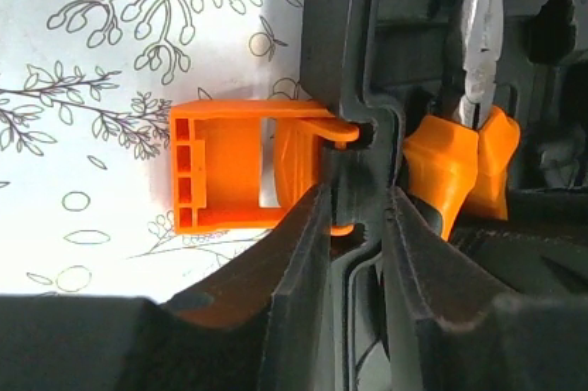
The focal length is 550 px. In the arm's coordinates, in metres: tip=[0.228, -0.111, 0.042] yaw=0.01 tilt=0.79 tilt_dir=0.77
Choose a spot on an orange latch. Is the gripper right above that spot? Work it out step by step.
Orange latch: at (216, 133)
Spot straight below the gripper: (344, 189)
Gap right in the picture: about -0.025 m
Gap up in the picture: about 0.015 m
Picture right, in the arm's axes = (cos(yaw), sin(yaw)) = (cos(0.01), sin(0.01)) = (1.000, 0.010)
Picture up, in the arm's axes = (-sin(yaw), cos(yaw)) = (-0.010, 1.000)
Move = gap right * picture right + gap up * picture up = -0.025 * (1.000, 0.010) + 0.015 * (-0.010, 1.000) = (-0.025, 0.015) m
Goal = tip + move = (0.228, -0.111) + (-0.025, 0.015) = (0.203, -0.096) m
Distance to move = sqrt((-0.025)^2 + 0.015^2) = 0.029 m
Lined up (within 0.02 m)? 0.029 >= 0.02, so no
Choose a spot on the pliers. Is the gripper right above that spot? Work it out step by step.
Pliers: at (458, 153)
Spot straight below the gripper: (344, 189)
Gap right in the picture: about 0.033 m
Gap up in the picture: about 0.007 m
Picture right, in the arm's axes = (cos(yaw), sin(yaw)) = (cos(0.01), sin(0.01)) = (1.000, 0.010)
Picture up, in the arm's axes = (-sin(yaw), cos(yaw)) = (-0.010, 1.000)
Move = gap right * picture right + gap up * picture up = 0.033 * (1.000, 0.010) + 0.007 * (-0.010, 1.000) = (0.033, 0.007) m
Goal = tip + move = (0.228, -0.111) + (0.033, 0.007) = (0.261, -0.104) m
Distance to move = sqrt(0.033^2 + 0.007^2) = 0.034 m
Lined up (within 0.02 m)? 0.034 >= 0.02, so no
